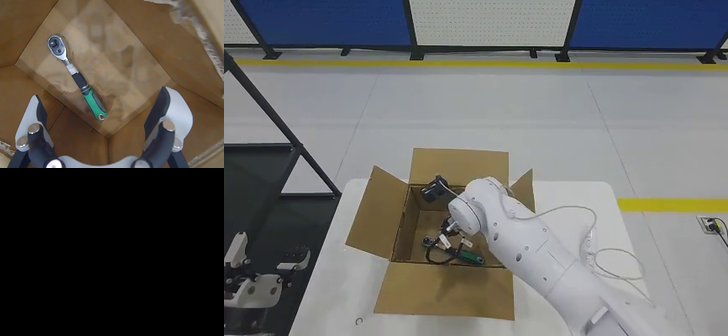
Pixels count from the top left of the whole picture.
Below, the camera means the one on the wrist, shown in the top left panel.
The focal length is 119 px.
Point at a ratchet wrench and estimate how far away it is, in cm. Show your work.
Location: (74, 73)
Opposite edges: (51, 36), (102, 120)
Size in the image = √((102 − 51)² + (120 − 36)²) = 98 px
Physical size ≈ 20.1 cm
Depth = focal length × physical size ÷ size in the image = 119 × 20.1 ÷ 98 = 24.4 cm
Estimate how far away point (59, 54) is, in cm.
21.7
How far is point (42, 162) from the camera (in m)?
0.063
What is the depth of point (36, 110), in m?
0.096
